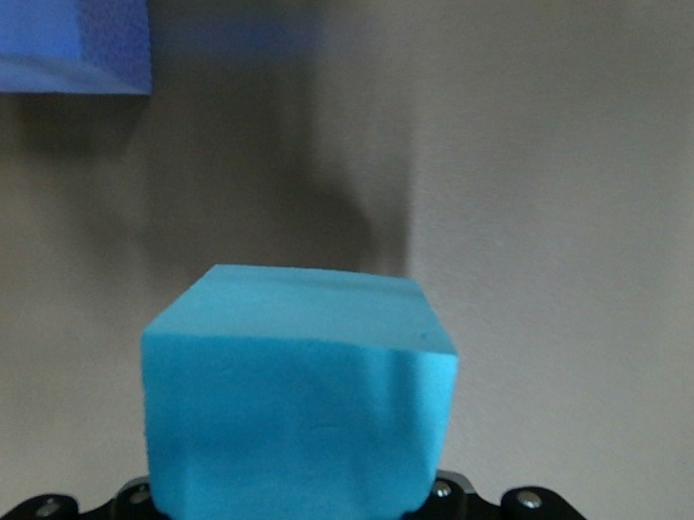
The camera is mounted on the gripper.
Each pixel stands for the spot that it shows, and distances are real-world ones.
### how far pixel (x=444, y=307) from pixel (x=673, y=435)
12.7 centimetres.

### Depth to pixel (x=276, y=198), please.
18.9 centimetres.

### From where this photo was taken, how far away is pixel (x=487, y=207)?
19.6 centimetres.

